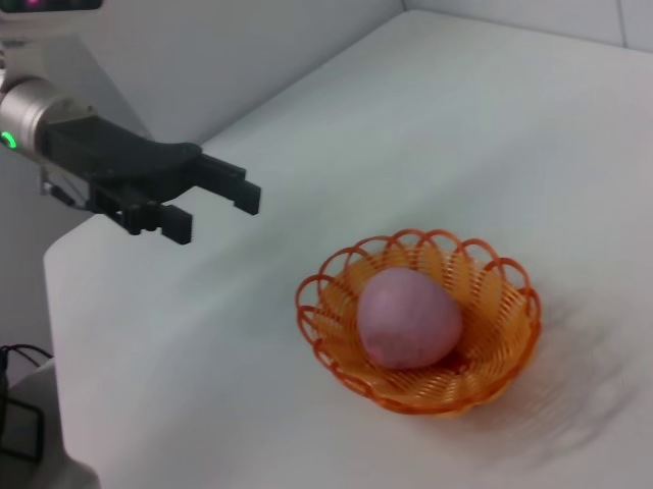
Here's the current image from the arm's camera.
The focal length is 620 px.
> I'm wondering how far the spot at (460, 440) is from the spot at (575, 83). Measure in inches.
approx. 15.3 inches
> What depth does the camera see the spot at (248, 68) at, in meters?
approx. 0.907 meters
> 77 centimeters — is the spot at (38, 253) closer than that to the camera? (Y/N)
N
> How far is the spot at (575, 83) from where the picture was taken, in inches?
approx. 23.6 inches
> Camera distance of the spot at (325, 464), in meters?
approx. 0.399 meters
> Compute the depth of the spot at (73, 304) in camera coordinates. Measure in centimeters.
approx. 71.5 centimeters
